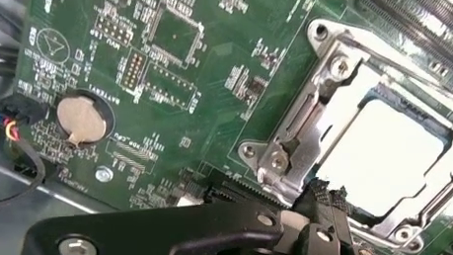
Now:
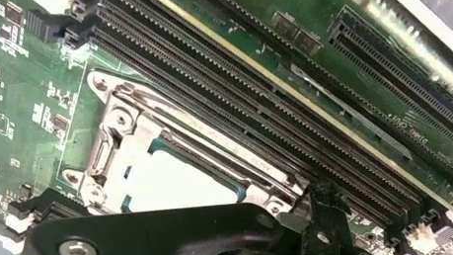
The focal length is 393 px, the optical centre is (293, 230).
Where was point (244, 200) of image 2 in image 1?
[448, 151]
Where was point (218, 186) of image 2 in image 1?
[428, 136]
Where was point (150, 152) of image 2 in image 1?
[360, 106]
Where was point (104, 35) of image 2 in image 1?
out of view
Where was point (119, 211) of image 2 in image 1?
[302, 183]
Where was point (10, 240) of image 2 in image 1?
hidden
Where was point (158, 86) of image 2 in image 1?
[383, 29]
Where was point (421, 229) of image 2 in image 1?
out of view
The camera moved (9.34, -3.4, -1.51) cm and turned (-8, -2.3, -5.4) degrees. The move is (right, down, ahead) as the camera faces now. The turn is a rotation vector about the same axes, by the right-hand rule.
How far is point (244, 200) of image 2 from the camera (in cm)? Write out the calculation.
Match in image 1: (448, 151)
Lens distortion: small
Without the rotation = (448, 151) rotated by (8, 2.3, 5.4) degrees = (483, 107)
Disparity in x = 483 - 244 = 239 px
Pixels from centre = 483 - 293 = 190 px
Depth = (focal length * move right - pixels from centre * move ahead) / disparity = (393 * 9.34 - 190 * (-1.51)) / 239 = (3670.62 - (-286.9)) / 239 = 3957.52 / 239 = 16.6 cm
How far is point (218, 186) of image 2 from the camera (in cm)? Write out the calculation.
Match in image 1: (428, 136)
Lens distortion: small
Without the rotation = (428, 136) rotated by (8, 2.3, 5.4) degrees = (464, 89)
Disparity in x = 464 - 218 = 246 px
Pixels from centre = 464 - 293 = 171 px
Depth = (focal length * move right - pixels from centre * move ahead) / disparity = (393 * 9.34 - 171 * (-1.51)) / 246 = (3670.62 - (-258.21)) / 246 = 3928.83 / 246 = 16.0 cm
